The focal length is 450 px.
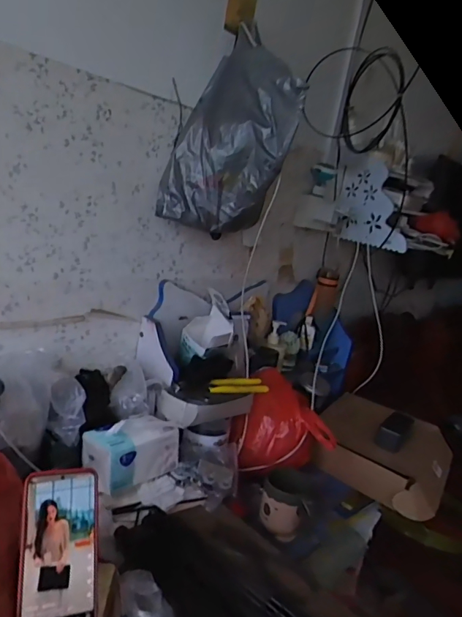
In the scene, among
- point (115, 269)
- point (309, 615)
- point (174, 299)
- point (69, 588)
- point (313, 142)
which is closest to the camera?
point (69, 588)

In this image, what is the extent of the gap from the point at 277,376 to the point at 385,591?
80.0 centimetres

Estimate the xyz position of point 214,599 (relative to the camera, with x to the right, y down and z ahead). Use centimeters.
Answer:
(-2.1, 37.8, 59.3)

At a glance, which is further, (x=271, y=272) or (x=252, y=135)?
(x=271, y=272)

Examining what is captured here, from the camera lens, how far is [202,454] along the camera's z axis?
2.836ft

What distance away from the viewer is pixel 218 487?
830mm

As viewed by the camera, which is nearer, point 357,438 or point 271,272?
point 357,438

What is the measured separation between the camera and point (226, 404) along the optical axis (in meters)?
0.970

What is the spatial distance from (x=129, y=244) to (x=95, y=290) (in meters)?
0.115

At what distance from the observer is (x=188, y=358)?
1002 millimetres

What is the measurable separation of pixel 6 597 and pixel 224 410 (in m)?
0.564

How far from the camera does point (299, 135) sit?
3.970 feet

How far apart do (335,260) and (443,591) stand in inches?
38.45

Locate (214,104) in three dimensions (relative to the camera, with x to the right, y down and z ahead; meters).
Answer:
(-0.032, -0.394, 0.877)

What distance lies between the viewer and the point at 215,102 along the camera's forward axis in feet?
2.870

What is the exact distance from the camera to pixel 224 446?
2.991 ft

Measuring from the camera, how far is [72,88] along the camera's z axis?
2.445 ft

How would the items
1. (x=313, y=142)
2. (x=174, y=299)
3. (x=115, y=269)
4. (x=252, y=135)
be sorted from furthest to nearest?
1. (x=313, y=142)
2. (x=174, y=299)
3. (x=115, y=269)
4. (x=252, y=135)

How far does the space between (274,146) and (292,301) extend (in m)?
0.627

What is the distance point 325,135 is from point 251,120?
48.0 centimetres

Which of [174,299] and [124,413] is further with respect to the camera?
[174,299]

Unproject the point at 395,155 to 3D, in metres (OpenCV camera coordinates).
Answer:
(0.505, -0.468, 1.392)

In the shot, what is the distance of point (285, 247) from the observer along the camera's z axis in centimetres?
130.4
